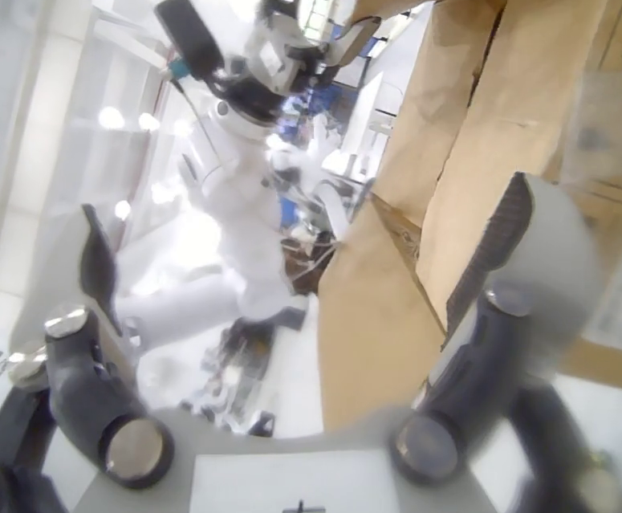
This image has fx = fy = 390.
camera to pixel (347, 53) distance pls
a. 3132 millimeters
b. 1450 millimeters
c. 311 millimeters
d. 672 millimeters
c
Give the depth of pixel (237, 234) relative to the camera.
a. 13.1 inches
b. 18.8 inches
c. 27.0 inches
b
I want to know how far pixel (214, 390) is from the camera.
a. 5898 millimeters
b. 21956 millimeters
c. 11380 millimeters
a
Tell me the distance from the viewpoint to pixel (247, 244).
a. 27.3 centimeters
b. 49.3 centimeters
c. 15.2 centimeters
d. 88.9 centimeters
b
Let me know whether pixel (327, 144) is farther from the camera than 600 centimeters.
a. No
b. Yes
a
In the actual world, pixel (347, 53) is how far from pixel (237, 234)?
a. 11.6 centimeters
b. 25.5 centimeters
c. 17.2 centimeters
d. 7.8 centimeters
b
